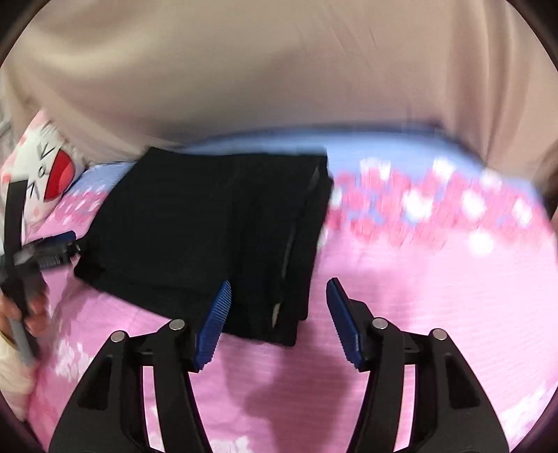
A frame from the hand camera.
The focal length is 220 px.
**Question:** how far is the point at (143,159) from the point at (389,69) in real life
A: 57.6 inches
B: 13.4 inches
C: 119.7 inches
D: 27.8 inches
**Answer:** B: 13.4 inches

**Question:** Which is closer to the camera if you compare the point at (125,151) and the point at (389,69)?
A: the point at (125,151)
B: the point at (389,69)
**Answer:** B: the point at (389,69)

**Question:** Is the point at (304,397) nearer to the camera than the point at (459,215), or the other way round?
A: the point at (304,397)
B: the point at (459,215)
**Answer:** A: the point at (304,397)

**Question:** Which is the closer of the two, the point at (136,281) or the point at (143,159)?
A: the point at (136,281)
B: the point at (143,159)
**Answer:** A: the point at (136,281)

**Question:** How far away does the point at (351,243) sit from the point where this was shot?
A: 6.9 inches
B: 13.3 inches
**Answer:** A: 6.9 inches

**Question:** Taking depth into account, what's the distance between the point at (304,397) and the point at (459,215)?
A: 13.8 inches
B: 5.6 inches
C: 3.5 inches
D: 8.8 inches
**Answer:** D: 8.8 inches

